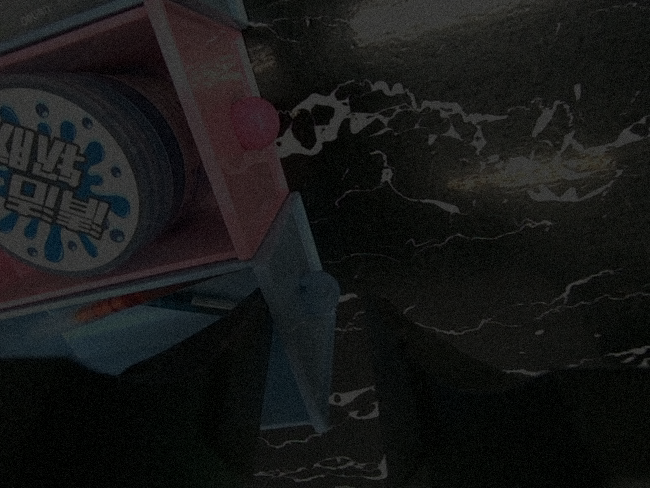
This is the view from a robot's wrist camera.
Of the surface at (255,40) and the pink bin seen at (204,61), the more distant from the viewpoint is the surface at (255,40).
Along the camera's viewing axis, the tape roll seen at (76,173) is 12 centimetres out.
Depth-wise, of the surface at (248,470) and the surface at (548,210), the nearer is the surface at (248,470).
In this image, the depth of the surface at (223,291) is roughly 21 centimetres.
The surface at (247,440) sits 9 centimetres from the camera.
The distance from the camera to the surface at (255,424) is 11 centimetres.
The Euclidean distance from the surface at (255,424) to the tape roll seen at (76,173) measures 9 centimetres.
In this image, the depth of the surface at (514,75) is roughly 17 centimetres.
